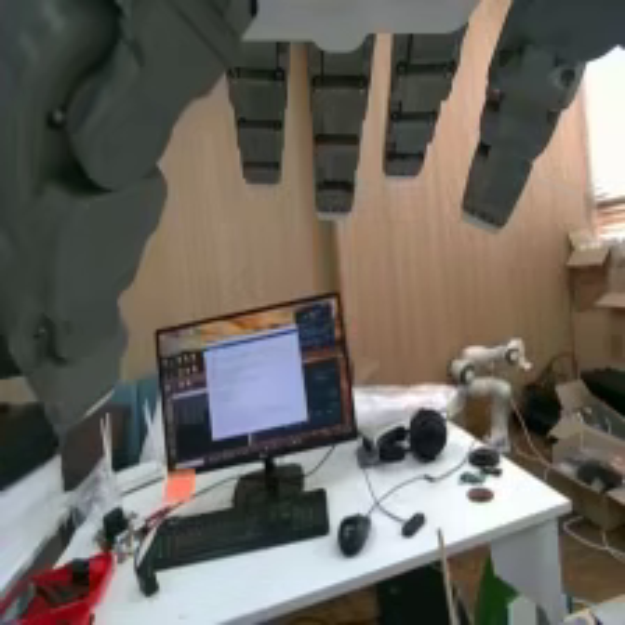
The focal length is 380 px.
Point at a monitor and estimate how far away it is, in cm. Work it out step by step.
Pixel: (266, 386)
Endpoints: (163, 403), (350, 372)
Size in pixels = √((350 − 163)² + (403 − 372)²) = 190 px
Physical size ≈ 52.2 cm
Distance from the camera = focal length × physical size ÷ size in pixels = 380 × 52.2 ÷ 190 = 104.4 cm
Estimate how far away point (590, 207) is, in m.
2.959
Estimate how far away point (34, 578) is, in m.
0.837
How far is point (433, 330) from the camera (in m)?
2.690
